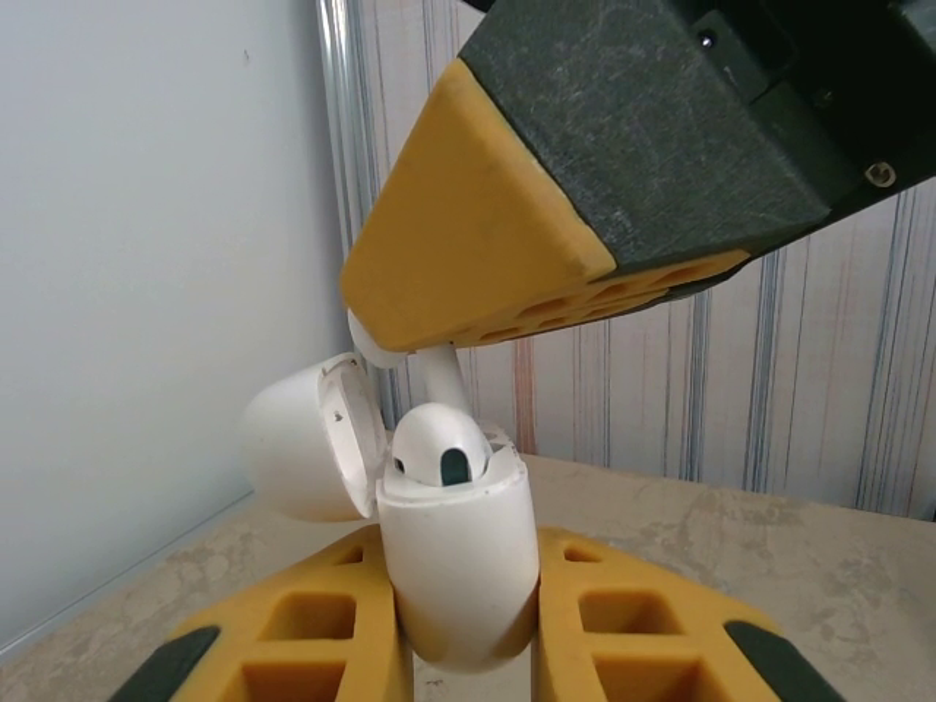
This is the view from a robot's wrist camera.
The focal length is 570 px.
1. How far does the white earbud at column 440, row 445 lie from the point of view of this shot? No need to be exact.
approximately 7 cm
